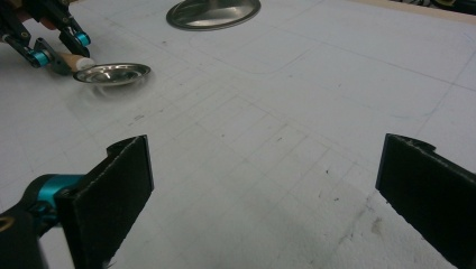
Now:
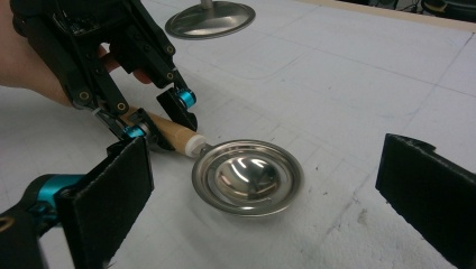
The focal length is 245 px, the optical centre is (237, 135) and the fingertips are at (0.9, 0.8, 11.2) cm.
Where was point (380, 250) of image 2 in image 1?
[396, 263]
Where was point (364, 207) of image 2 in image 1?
[378, 216]
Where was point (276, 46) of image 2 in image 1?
[283, 39]
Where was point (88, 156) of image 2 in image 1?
[84, 153]
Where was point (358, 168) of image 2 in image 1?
[371, 172]
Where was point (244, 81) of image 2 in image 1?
[249, 76]
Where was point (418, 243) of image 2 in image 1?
[437, 257]
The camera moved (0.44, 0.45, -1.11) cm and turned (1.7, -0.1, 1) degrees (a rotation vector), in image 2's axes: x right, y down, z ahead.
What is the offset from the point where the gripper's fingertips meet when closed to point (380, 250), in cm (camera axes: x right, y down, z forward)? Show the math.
In image 1: (396, 263)
Lens distortion: small
With the camera's turn undone = (396, 263) rotated by (-1.7, 0.1, -1) degrees = (401, 270)
Shift in x = 401 - 380 = 21 px
Pixels from centre = 401 - 237 = 164 px
Depth = (focal length * move right - pixels from centre * move ahead) / shift = (245 * 0.44 - 164 * (-1.11)) / 21 = (107.8 - (-182.04)) / 21 = 289.84 / 21 = 13.8 cm
Right of the camera ~ 8.2 cm
Down from the camera ~ 6.6 cm
From the fingertips = (right, down, depth) - fingertips = (8.2, 6.6, 13.8) - (0.9, 0.8, 11.2) = (7.3, 5.8, 2.6) cm
If I closed now, would that point be between the fingertips? no
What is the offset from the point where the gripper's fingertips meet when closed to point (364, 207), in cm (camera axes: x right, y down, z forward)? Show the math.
In image 1: (378, 216)
Lens distortion: small
With the camera's turn undone = (378, 216) rotated by (-1.7, 0.1, -1) degrees = (381, 222)
Shift in x = 381 - 364 = 17 px
Pixels from centre = 381 - 237 = 144 px
Depth = (focal length * move right - pixels from centre * move ahead) / shift = (245 * 0.44 - 144 * (-1.11)) / 17 = (107.8 - (-159.84)) / 17 = 267.64 / 17 = 15.7 cm
Right of the camera ~ 8.2 cm
Down from the camera ~ 4.8 cm
From the fingertips = (right, down, depth) - fingertips = (8.2, 4.8, 15.7) - (0.9, 0.8, 11.2) = (7.3, 4.0, 4.5) cm
If I closed now, would that point be between the fingertips? no
